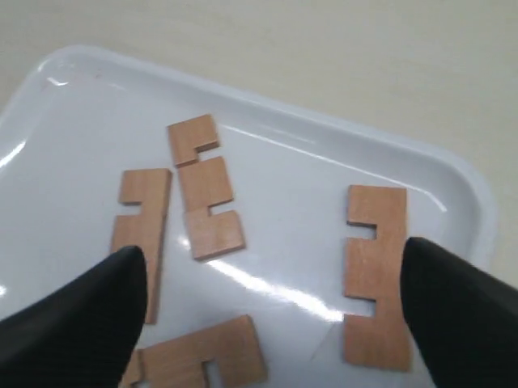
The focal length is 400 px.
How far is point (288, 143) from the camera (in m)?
0.205
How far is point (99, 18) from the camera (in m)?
0.269
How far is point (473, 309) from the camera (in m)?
0.083
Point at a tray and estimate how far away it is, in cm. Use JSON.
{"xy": [87, 117], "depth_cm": 23.6}
